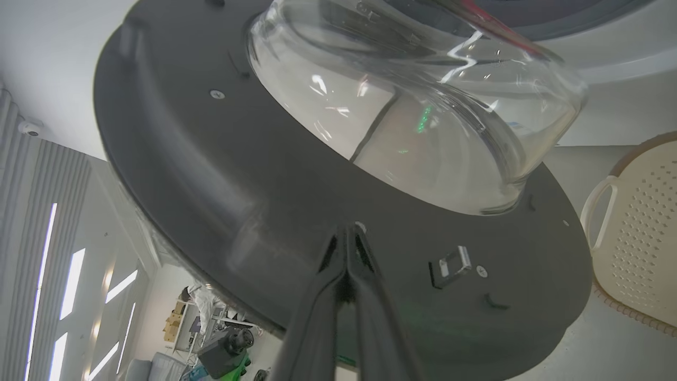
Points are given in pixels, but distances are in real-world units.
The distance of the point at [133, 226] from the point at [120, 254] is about 0.5 m.
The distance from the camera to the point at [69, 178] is 2.6 m.
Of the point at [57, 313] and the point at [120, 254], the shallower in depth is the point at [57, 313].
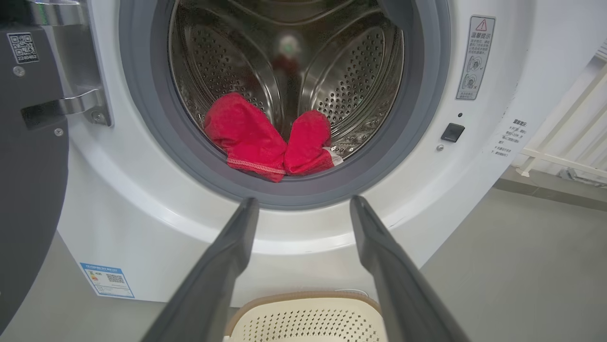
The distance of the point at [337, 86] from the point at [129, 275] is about 0.6 m.
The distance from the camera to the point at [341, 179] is 0.3 m.
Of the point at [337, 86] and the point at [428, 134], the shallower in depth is the point at [428, 134].
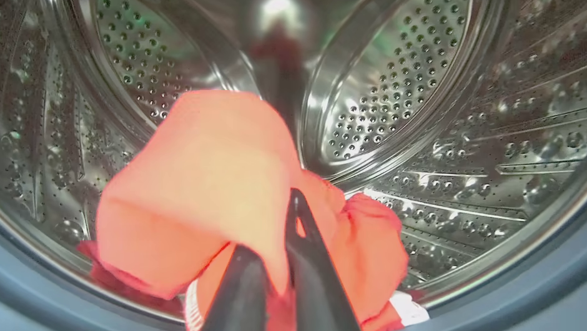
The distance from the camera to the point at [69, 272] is 0.2 m.
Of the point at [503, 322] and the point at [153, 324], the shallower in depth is the point at [503, 322].
